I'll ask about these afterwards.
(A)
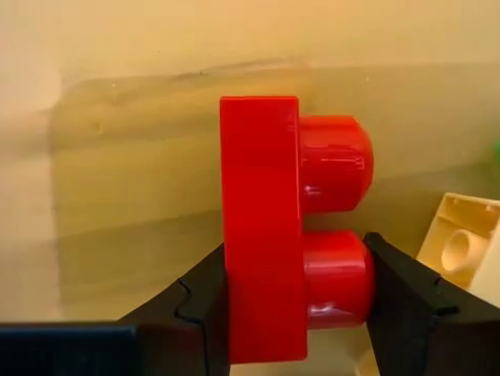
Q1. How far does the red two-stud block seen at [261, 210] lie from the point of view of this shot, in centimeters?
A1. 7.8

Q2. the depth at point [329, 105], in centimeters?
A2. 10.3

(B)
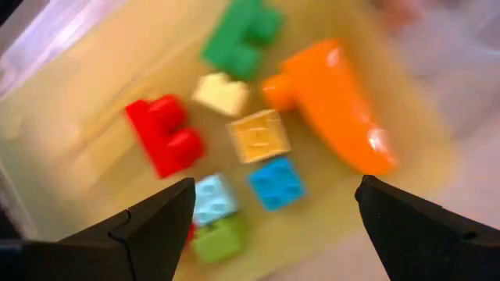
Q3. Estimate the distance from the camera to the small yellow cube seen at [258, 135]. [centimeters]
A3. 18.4

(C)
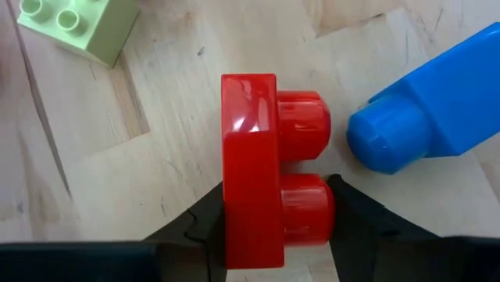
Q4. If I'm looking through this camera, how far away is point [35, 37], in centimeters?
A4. 11.7

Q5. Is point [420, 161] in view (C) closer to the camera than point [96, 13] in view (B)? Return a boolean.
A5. True

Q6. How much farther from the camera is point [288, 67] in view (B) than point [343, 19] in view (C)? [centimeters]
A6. 5.9

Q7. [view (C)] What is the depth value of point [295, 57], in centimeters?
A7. 11.2

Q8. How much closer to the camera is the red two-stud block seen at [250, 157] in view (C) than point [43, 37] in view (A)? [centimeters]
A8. 3.4

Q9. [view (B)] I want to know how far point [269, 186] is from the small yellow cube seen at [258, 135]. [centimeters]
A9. 3.8

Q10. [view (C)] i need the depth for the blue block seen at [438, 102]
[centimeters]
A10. 7.8

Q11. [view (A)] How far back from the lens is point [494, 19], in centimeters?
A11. 9.5

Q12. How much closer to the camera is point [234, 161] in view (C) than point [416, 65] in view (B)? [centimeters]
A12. 10.9

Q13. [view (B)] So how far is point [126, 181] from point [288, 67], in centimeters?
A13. 17.7

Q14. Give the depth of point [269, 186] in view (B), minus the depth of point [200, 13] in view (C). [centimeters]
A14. 7.1

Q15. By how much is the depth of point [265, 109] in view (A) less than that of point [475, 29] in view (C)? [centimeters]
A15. 3.2

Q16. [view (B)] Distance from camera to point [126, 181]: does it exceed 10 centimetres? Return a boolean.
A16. True

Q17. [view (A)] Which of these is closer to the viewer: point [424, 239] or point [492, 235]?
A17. point [492, 235]

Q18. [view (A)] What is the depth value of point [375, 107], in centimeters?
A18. 10.2

